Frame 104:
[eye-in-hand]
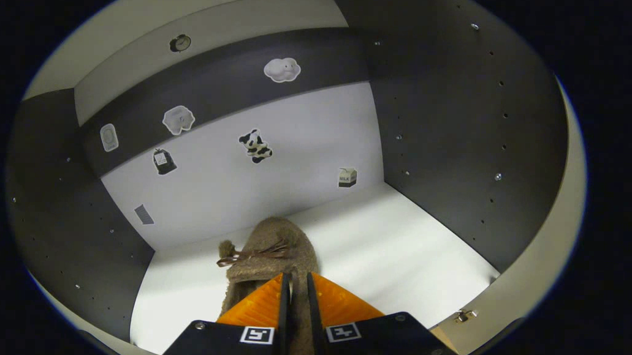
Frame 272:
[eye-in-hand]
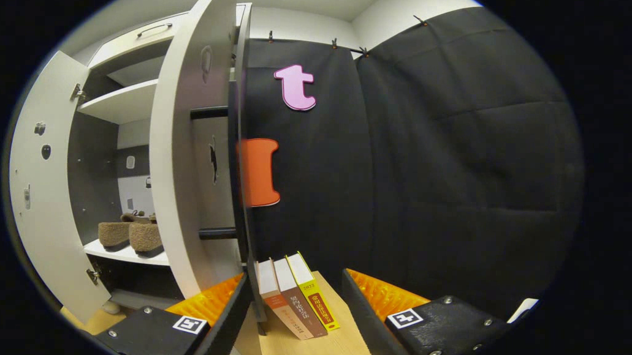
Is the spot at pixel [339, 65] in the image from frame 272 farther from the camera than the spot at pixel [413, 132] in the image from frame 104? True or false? true
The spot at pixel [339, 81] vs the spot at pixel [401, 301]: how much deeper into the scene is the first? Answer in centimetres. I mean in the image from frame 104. 11.4 centimeters
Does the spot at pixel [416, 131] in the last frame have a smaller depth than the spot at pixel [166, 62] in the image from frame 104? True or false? false
